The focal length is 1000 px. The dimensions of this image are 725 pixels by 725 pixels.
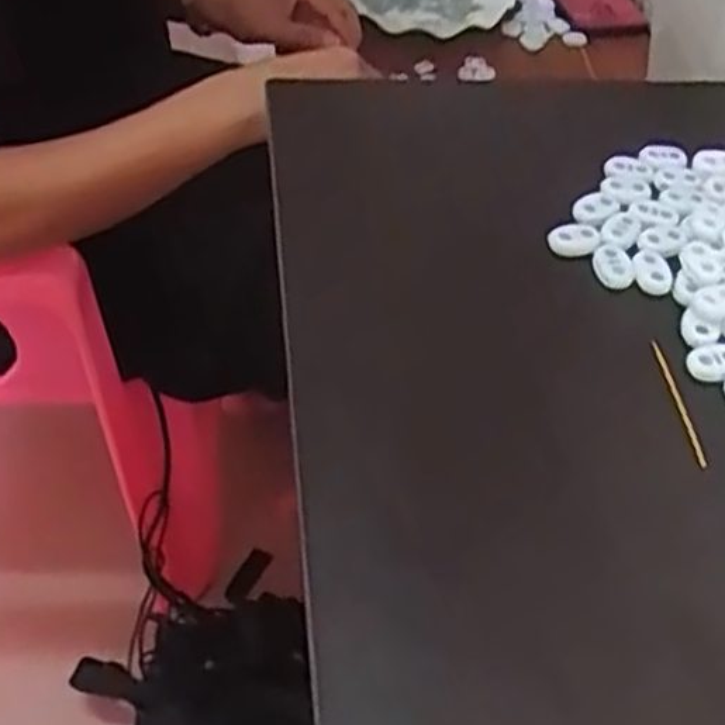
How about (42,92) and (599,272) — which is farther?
(42,92)

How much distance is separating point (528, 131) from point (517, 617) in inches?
9.61

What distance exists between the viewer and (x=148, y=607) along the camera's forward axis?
1.032 meters

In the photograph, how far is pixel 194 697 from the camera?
98.8 centimetres

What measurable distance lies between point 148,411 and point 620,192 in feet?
1.949

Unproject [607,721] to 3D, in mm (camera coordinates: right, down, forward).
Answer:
(71, 104, 288)

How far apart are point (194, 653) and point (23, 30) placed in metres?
0.599

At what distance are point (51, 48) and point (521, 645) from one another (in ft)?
2.651

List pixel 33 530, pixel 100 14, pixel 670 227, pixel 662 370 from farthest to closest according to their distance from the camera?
pixel 33 530, pixel 100 14, pixel 670 227, pixel 662 370

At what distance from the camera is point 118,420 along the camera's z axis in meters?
0.932

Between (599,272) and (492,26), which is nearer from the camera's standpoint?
(599,272)

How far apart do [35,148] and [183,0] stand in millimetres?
322

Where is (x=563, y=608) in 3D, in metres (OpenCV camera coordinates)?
(0.064, 0.078, 0.314)

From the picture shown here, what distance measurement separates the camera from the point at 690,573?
0.328m

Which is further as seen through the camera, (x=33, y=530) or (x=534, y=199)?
(x=33, y=530)

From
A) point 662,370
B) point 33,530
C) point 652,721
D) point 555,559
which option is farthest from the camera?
point 33,530

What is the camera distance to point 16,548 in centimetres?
117.2

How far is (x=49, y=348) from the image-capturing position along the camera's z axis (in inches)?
32.90

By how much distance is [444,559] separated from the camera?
32.2 centimetres

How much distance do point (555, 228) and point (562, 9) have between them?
0.628 metres

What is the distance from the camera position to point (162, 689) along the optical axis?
3.299 ft

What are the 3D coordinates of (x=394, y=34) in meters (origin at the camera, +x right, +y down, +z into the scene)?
(0.030, -0.301, 0.912)

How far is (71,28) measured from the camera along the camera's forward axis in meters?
0.901
